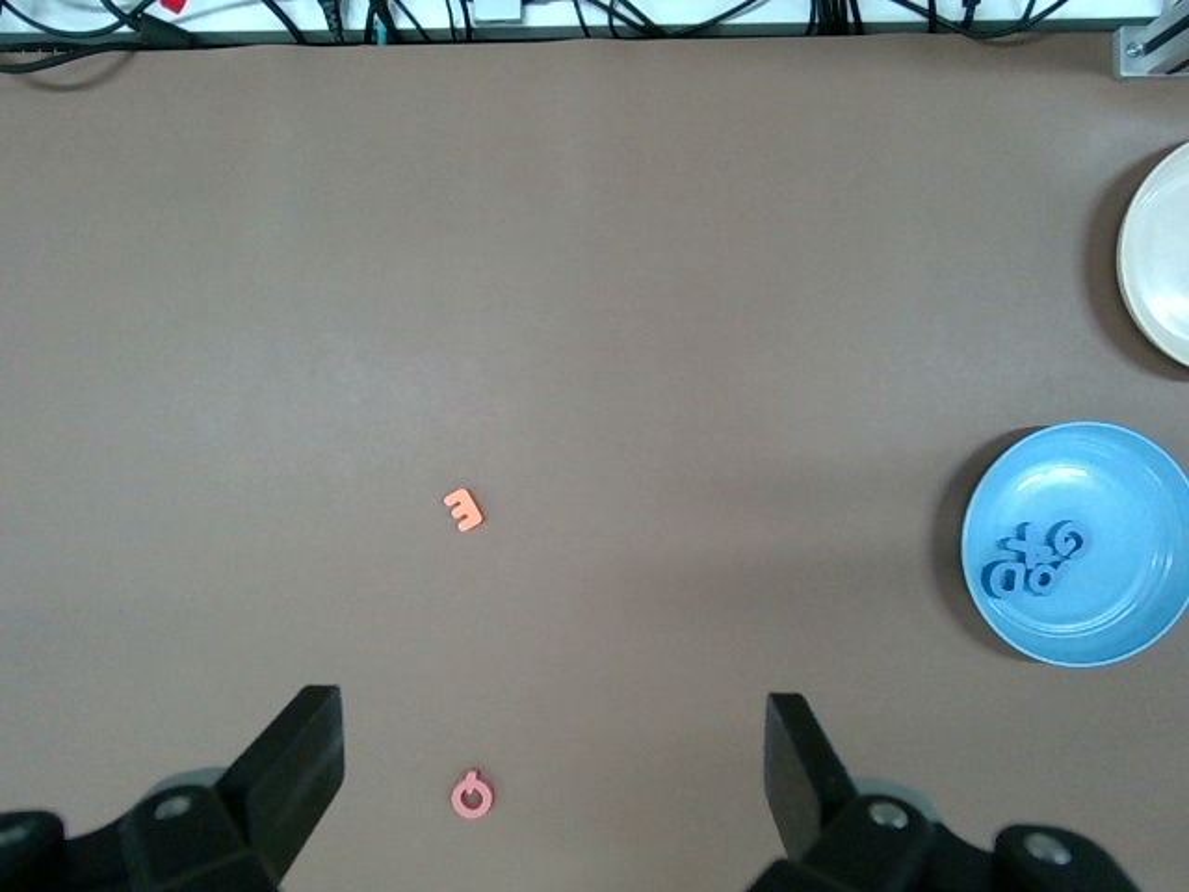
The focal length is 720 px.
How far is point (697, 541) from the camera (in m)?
0.596
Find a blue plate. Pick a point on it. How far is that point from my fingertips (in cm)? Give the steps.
Where the fingertips would meet: pixel (555, 726), depth ≈ 16.4 cm
Blue plate: pixel (1074, 530), depth ≈ 59.0 cm
Ahead = object depth - fingertip depth = 59.0 - 16.4 = 42.6 cm
Right of the fingertips ≈ 40.2 cm
Down from the fingertips ≈ 0.1 cm
Straight-line distance = √(ahead² + right² + down²) = √(42.6² + 40.2² + 0.1²) = 58.6 cm
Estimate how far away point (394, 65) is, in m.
0.585
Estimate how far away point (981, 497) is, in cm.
58.6
